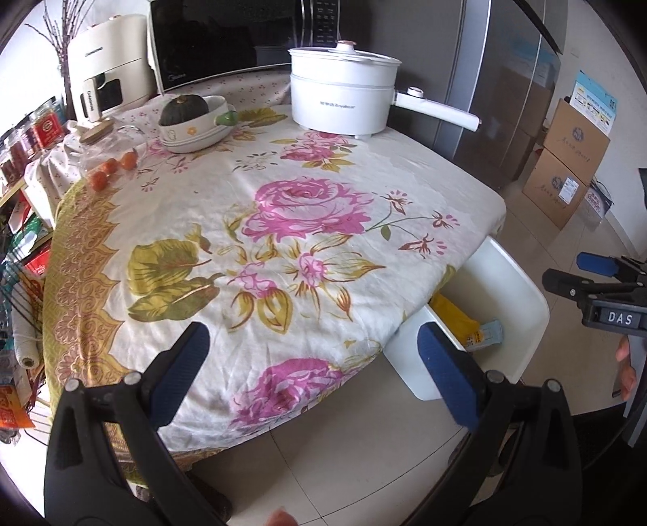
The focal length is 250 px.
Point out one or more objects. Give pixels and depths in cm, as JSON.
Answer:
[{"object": "flowered tablecloth", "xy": [307, 211], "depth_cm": 31.7}]

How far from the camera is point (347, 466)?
0.352 metres

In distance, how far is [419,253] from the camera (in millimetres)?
275

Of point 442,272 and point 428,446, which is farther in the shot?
point 428,446

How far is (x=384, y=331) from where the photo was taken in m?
0.224

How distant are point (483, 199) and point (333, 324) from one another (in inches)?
13.97

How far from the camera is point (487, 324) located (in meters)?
0.387

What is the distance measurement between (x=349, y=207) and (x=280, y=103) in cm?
45.9

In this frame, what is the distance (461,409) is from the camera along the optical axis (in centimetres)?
6.2

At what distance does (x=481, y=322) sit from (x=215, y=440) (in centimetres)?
52.5

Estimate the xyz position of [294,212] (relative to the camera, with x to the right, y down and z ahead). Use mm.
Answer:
(-23, -54, 314)

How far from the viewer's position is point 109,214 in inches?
12.33

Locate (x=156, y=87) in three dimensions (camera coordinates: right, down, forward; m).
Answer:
(-0.434, -0.465, 0.469)

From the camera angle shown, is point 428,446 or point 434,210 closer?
point 434,210

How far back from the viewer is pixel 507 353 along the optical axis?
32.5 centimetres

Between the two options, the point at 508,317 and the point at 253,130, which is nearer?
the point at 508,317

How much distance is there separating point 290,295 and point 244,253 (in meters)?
0.076

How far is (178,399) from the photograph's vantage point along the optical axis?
0.071 meters
